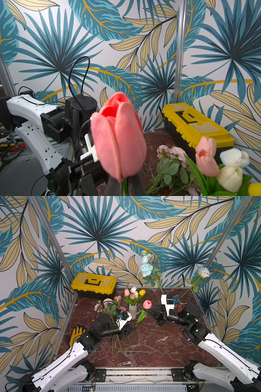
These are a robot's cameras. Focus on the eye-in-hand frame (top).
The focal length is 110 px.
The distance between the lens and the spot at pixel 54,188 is 37.6 cm.
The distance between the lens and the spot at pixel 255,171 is 50.4 cm.
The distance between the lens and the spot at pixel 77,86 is 63.9 cm.
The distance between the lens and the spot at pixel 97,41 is 60.4 cm.
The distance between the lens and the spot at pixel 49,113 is 30.0 cm.
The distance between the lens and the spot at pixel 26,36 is 50.1 cm.
